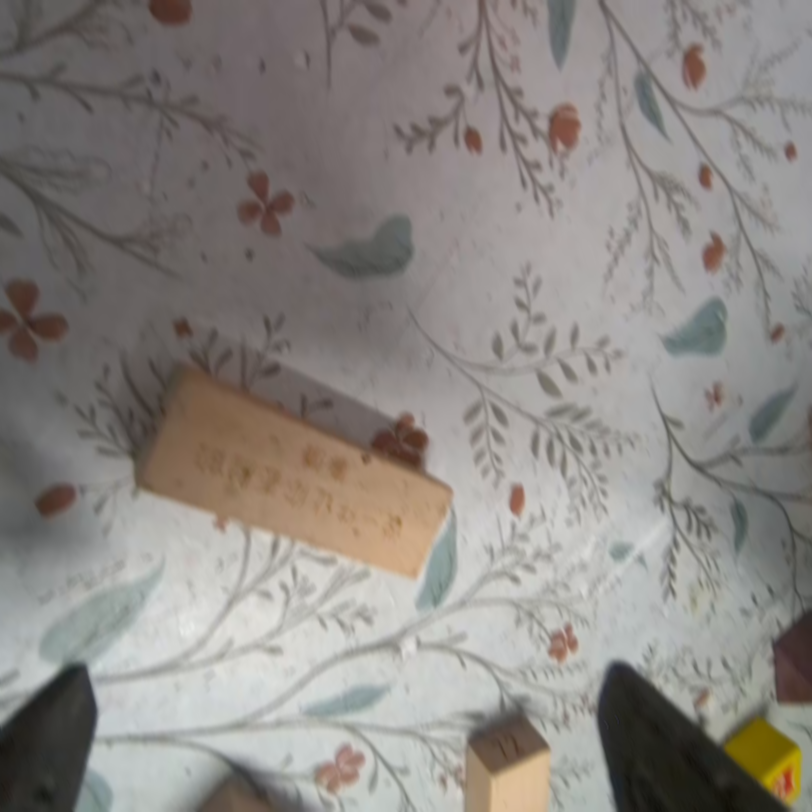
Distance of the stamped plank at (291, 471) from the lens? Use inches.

I'd estimate 4.8 in.

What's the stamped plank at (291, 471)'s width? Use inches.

1.0 in, roughly.

